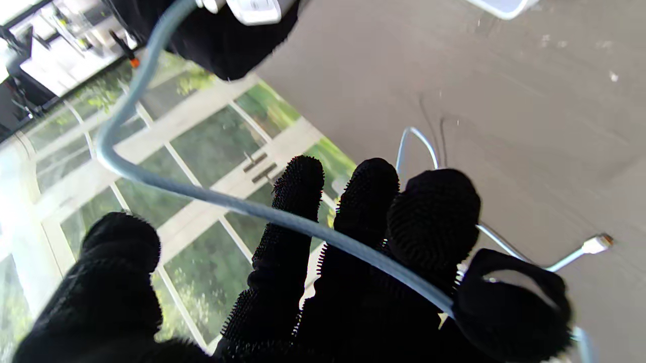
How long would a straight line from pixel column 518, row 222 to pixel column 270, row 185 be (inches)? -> roughly 18.3 inches
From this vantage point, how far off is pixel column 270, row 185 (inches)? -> About 24.7 inches.
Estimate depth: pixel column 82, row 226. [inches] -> It's roughly 28.3 inches from the lens.
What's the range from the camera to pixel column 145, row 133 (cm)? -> I'd say 78.1 centimeters.
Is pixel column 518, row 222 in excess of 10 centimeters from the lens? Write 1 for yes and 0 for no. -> 1
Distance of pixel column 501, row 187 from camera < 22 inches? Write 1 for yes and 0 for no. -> 1
